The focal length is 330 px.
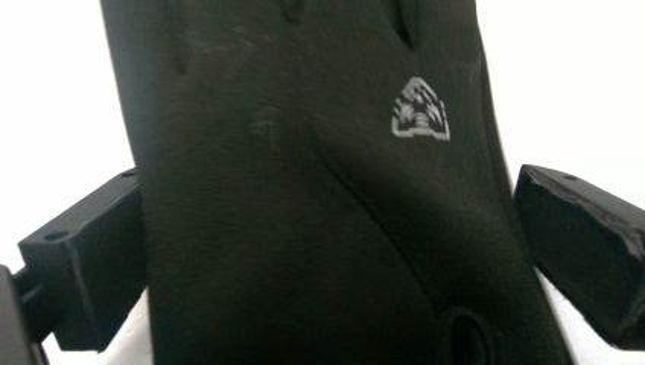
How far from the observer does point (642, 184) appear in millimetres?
110
